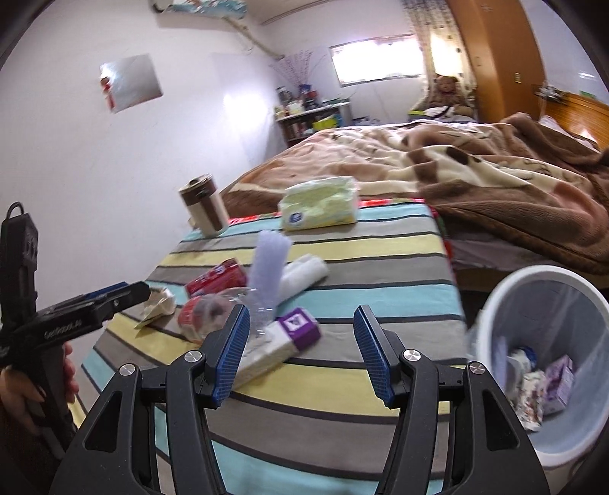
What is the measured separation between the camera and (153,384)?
0.202 ft

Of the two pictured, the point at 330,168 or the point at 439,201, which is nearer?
the point at 439,201

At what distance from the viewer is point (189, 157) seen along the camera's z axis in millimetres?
1373

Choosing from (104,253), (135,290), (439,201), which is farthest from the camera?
(104,253)

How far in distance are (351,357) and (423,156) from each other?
644 mm

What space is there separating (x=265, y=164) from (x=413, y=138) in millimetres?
621

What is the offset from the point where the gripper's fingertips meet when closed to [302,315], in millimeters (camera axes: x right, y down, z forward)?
(3, 28, 107)

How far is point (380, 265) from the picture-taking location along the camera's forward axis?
0.948 feet

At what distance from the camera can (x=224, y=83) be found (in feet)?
5.02

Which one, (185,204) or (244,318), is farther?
(185,204)

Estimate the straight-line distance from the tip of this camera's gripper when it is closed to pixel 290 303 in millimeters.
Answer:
156

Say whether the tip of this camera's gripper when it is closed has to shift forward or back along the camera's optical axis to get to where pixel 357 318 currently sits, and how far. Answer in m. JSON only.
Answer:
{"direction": "back", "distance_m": 0.019}

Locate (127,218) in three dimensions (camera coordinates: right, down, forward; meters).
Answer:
(-0.946, -0.187, 1.036)

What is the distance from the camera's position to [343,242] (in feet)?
1.16

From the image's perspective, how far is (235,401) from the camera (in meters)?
0.19

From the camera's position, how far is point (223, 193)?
81.5cm

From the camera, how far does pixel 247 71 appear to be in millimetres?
1748

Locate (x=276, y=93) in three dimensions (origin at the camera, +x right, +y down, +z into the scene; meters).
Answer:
(-0.250, -1.773, 2.183)

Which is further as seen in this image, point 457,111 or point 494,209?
point 457,111

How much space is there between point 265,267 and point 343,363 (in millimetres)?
128

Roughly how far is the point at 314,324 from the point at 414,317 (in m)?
0.10

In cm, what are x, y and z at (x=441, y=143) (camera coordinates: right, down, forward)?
(49.0, -37.3, 63.2)

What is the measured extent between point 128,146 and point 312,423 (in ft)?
4.86

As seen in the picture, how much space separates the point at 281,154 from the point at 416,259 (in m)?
1.01

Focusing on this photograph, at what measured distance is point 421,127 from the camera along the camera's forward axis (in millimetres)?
715

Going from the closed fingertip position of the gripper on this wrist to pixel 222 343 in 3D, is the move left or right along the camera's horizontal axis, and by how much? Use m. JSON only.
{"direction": "left", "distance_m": 0.032}

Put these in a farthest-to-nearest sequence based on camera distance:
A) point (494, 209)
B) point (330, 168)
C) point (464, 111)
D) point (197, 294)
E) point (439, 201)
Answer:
point (464, 111) → point (330, 168) → point (439, 201) → point (494, 209) → point (197, 294)
